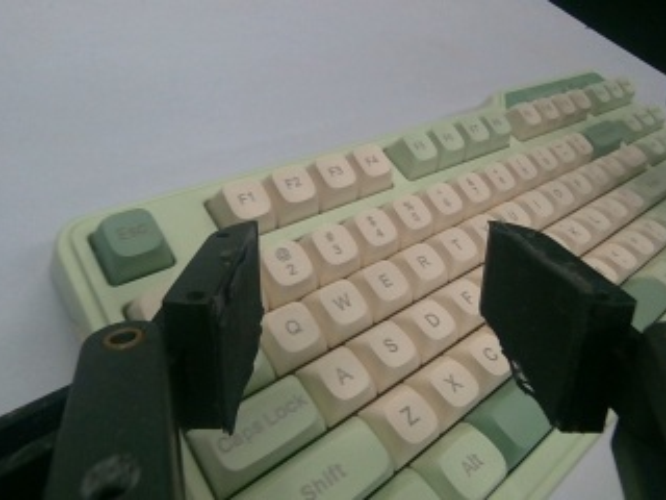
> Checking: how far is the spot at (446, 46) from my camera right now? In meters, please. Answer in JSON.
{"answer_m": 0.368}
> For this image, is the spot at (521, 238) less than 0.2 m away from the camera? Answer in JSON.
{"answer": true}
